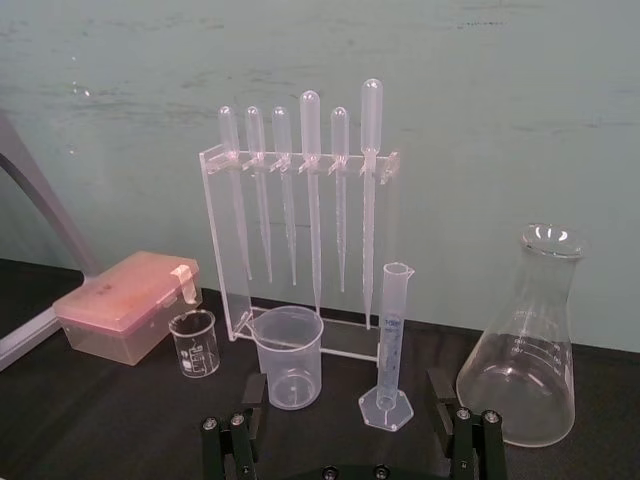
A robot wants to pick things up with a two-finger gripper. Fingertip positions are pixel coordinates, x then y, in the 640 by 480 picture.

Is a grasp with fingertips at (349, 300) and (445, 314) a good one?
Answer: Yes

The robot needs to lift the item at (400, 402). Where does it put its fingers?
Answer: [[378, 289], [408, 326]]

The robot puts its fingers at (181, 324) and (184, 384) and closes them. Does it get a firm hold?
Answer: Yes

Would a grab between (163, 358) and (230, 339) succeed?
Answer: No

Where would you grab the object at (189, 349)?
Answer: [[163, 348], [224, 357]]

